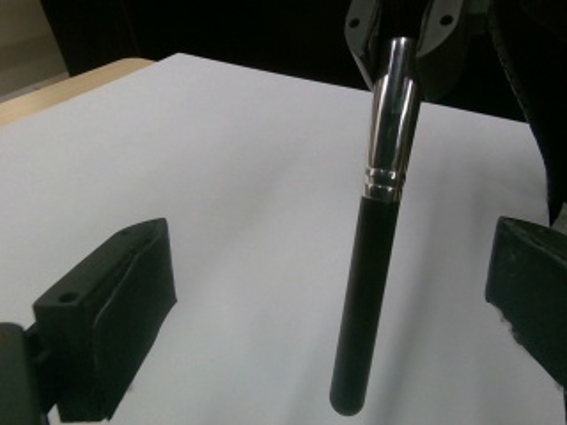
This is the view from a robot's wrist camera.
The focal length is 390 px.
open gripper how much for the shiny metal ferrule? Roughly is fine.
1 cm
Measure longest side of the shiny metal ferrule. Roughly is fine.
5 cm
